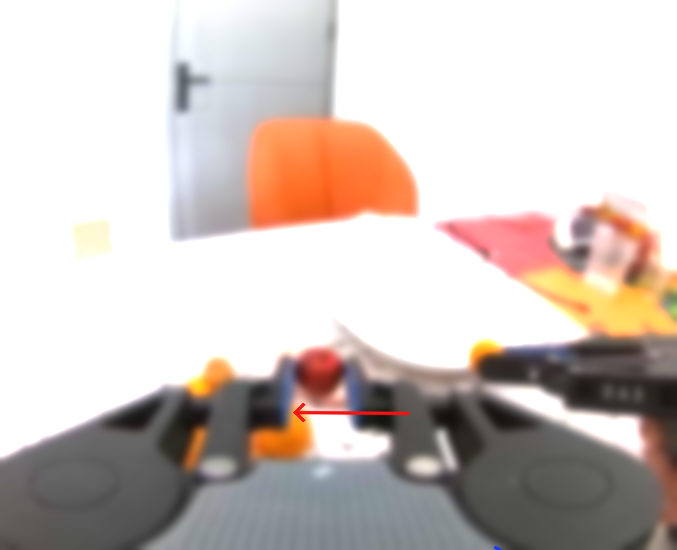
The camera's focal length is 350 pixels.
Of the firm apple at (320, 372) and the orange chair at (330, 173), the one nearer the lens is the firm apple.
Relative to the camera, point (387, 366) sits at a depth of 29.8 cm.
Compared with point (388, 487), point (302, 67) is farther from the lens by 149.3 cm.
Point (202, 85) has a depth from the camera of 135.5 cm.
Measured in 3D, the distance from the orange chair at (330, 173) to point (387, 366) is 67.1 cm.
